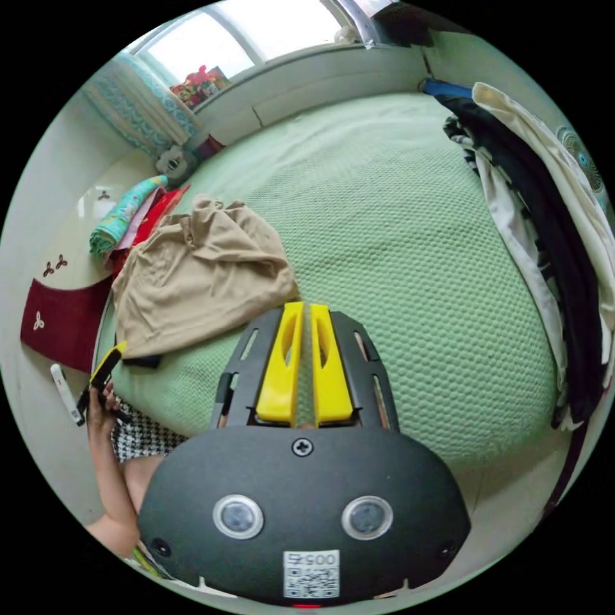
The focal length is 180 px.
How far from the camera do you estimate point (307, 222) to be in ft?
0.754

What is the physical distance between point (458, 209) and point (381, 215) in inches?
3.73

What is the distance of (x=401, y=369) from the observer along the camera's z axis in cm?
12.5

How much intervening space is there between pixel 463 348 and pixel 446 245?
9.9 cm

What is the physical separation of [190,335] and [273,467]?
0.256 metres

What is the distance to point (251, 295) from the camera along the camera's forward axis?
21.0 centimetres

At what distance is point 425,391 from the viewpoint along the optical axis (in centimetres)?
11.2

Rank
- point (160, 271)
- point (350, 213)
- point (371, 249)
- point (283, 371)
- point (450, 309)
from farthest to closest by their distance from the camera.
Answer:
point (160, 271)
point (350, 213)
point (371, 249)
point (450, 309)
point (283, 371)

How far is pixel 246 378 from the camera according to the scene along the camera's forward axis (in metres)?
0.070

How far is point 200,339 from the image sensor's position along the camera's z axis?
0.739 feet

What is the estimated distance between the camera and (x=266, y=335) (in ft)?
0.294

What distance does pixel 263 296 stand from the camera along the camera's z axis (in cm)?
19.7

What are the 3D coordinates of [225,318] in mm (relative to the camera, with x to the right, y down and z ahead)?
(-108, 8, 216)

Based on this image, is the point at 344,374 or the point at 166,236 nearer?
the point at 344,374

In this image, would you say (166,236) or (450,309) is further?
(166,236)

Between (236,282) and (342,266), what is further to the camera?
(236,282)

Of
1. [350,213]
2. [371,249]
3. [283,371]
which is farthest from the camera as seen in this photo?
[350,213]

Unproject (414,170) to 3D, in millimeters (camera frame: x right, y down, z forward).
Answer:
(152, -205, 187)

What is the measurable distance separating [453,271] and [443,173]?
0.180 metres

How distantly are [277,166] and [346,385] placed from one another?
1.608 ft

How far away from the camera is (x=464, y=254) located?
0.423 feet

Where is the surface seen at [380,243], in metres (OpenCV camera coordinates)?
(0.073, -0.072, 0.172)

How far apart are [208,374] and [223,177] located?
0.670 meters
